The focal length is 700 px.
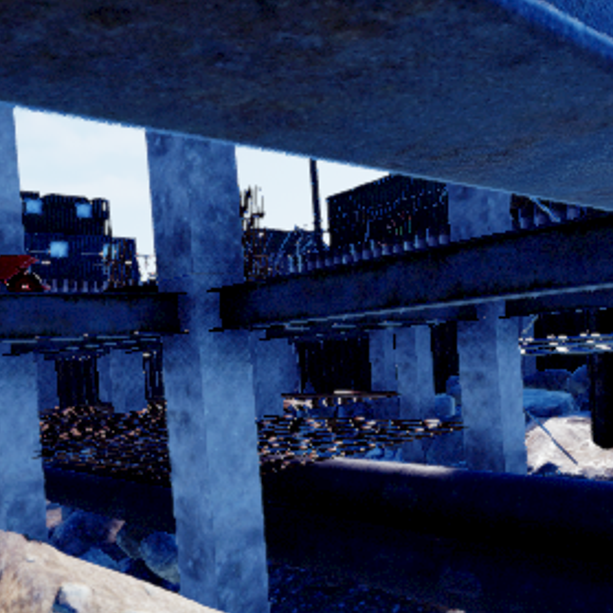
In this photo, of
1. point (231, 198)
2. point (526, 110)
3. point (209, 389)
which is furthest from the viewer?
point (231, 198)

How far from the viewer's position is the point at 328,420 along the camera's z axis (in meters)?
12.0

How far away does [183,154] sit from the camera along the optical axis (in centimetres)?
639

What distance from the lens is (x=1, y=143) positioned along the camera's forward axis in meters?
10.2

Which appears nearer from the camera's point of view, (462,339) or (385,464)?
(385,464)

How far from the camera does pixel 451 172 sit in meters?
0.99

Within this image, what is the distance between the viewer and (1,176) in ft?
33.4

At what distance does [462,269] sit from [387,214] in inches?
953

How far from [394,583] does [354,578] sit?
2.00ft

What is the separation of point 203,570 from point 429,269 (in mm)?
3520

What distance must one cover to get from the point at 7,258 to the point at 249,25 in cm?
757

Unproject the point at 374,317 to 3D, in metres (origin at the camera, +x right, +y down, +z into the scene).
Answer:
(0.78, 0.17, 8.48)

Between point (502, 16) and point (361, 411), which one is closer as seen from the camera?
point (502, 16)

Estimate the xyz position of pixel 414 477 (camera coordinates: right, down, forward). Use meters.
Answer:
(1.14, 1.89, 7.64)

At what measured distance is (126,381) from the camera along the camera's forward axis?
1684 cm

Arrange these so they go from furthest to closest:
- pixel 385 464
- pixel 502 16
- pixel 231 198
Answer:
pixel 385 464 → pixel 231 198 → pixel 502 16

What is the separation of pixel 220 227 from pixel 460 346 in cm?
486

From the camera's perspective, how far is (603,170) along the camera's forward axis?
1068 millimetres

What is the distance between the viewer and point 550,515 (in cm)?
646

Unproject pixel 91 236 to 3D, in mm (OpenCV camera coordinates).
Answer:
(-11072, -3462, 35410)

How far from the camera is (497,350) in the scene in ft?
32.2

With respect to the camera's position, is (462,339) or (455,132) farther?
(462,339)

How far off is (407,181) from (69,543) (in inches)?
750
